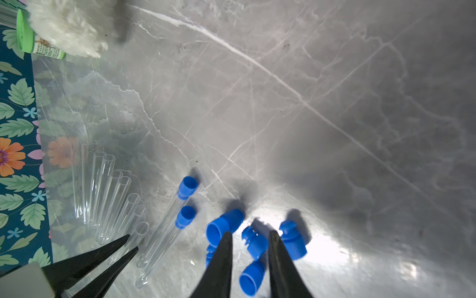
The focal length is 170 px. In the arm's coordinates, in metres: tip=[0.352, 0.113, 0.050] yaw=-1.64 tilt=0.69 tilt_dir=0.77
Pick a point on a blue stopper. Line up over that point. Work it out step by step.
Blue stopper: pixel (252, 276)
Where the gripper would land: (273, 214)
Error right in the picture ≈ -0.009 m
Error up in the picture ≈ -0.039 m
Picture right, in the arm's axes = (cos(yaw), sin(yaw)) = (cos(-1.64), sin(-1.64)) = (-0.069, -0.998)
Picture up, in the arm's axes = (-sin(yaw), cos(yaw)) = (0.998, -0.069)
Move = error right × picture right + error up × picture up = -0.009 × (-0.069, -0.998) + (-0.039) × (0.998, -0.069) = (-0.038, 0.012) m
Target = tip + move = (0.352, 0.113) + (-0.038, 0.012) = (0.314, 0.125) m
Distance to move = √((-0.038)² + 0.012²) = 0.040 m
Lined up already (within 0.02 m)? 0.040 ≥ 0.02, so no
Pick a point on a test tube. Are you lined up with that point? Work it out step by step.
Test tube: pixel (189, 184)
Where the gripper would land: (273, 214)
Error right in the picture ≈ -0.081 m
Error up in the picture ≈ 0.013 m
Picture right, in the arm's axes = (cos(yaw), sin(yaw)) = (cos(-1.64), sin(-1.64)) = (-0.069, -0.998)
Picture up, in the arm's axes = (-sin(yaw), cos(yaw)) = (0.998, -0.069)
Move = error right × picture right + error up × picture up = -0.081 × (-0.069, -0.998) + 0.013 × (0.998, -0.069) = (0.019, 0.080) m
Target = tip + move = (0.352, 0.113) + (0.019, 0.080) = (0.371, 0.193) m
Distance to move = √(0.019² + 0.080²) = 0.082 m
Lined up (within 0.02 m)? 0.082 ≥ 0.02, so no
